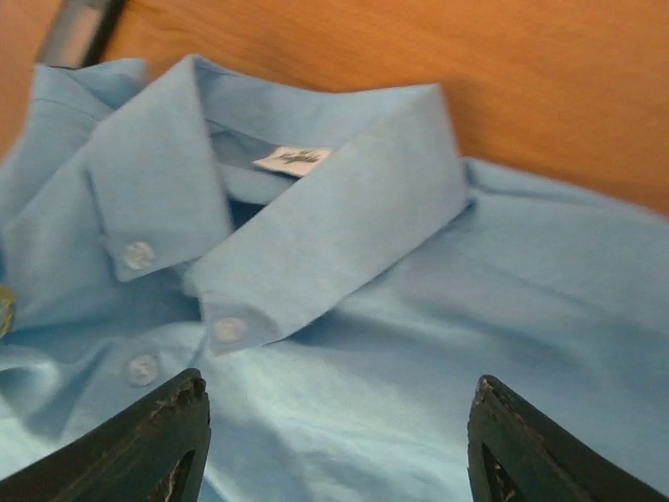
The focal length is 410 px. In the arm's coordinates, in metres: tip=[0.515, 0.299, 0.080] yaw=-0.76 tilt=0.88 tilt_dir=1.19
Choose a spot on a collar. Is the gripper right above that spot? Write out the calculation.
Collar: at (330, 229)
Going straight down, the gripper lands at: (405, 385)
Error right in the image ≈ -0.020 m
Error up in the image ≈ 0.056 m
Image right, in the arm's axes = (cos(yaw), sin(yaw)) = (cos(-0.76), sin(-0.76)) = (0.725, -0.689)
Image up, in the arm's axes = (-sin(yaw), cos(yaw)) = (0.689, 0.725)
Move = error right * image right + error up * image up = -0.020 * (0.725, -0.689) + 0.056 * (0.689, 0.725) = (0.024, 0.054) m
New position = tip + move = (0.515, 0.299) + (0.024, 0.054) = (0.539, 0.353) m
Distance to move = sqrt(0.024^2 + 0.054^2) = 0.059 m
Lined up (within 0.02 m)? 0.059 >= 0.02, so no
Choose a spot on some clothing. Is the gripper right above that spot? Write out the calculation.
Clothing: at (342, 300)
Going straight down, the gripper lands at: (405, 385)
Error right in the image ≈ -0.022 m
Error up in the image ≈ 0.032 m
Image right, in the arm's axes = (cos(yaw), sin(yaw)) = (cos(-0.76), sin(-0.76)) = (0.725, -0.689)
Image up, in the arm's axes = (-sin(yaw), cos(yaw)) = (0.689, 0.725)
Move = error right * image right + error up * image up = -0.022 * (0.725, -0.689) + 0.032 * (0.689, 0.725) = (0.006, 0.038) m
New position = tip + move = (0.515, 0.299) + (0.006, 0.038) = (0.521, 0.337) m
Distance to move = sqrt(0.006^2 + 0.038^2) = 0.038 m
Lined up (within 0.02 m)? 0.038 >= 0.02, so no
